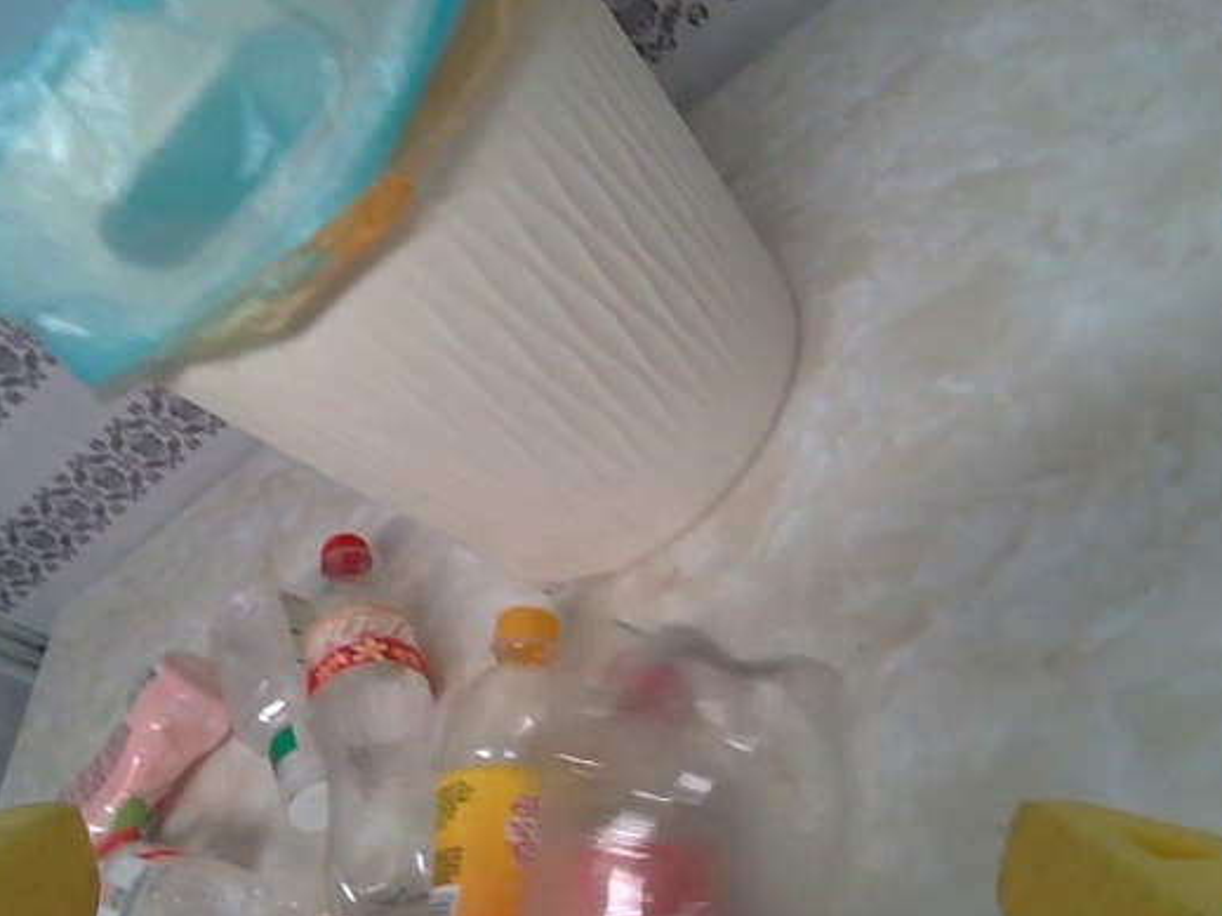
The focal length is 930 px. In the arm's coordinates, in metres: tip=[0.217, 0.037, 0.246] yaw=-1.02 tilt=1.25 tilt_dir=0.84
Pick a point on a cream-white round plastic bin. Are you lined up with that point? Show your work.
Cream-white round plastic bin: pixel (554, 370)
Going straight down, the gripper lands: below the picture
Gap right in the picture: about -0.091 m
Gap up in the picture: about 0.231 m
Picture right, in the arm's axes = (cos(yaw), sin(yaw)) = (cos(-1.02), sin(-1.02)) = (0.523, -0.852)
Picture up, in the arm's axes = (-sin(yaw), cos(yaw)) = (0.852, 0.523)
Move = gap right * picture right + gap up * picture up = -0.091 * (0.523, -0.852) + 0.231 * (0.852, 0.523) = (0.149, 0.198) m
New position = tip + move = (0.217, 0.037) + (0.149, 0.198) = (0.366, 0.235) m
Distance to move = sqrt(0.149^2 + 0.198^2) = 0.248 m
Lined up (within 0.02 m)? 0.248 >= 0.02, so no
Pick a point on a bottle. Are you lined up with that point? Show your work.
Bottle: pixel (486, 759)
Going straight down, the gripper lands: below the picture
Gap right in the picture: about -0.180 m
Gap up in the picture: about 0.121 m
Picture right, in the arm's axes = (cos(yaw), sin(yaw)) = (cos(-1.02), sin(-1.02)) = (0.523, -0.852)
Picture up, in the arm's axes = (-sin(yaw), cos(yaw)) = (0.852, 0.523)
Move = gap right * picture right + gap up * picture up = -0.180 * (0.523, -0.852) + 0.121 * (0.852, 0.523) = (0.009, 0.217) m
New position = tip + move = (0.217, 0.037) + (0.009, 0.217) = (0.226, 0.254) m
Distance to move = sqrt(0.009^2 + 0.217^2) = 0.217 m
Lined up (within 0.02 m)? 0.217 >= 0.02, so no
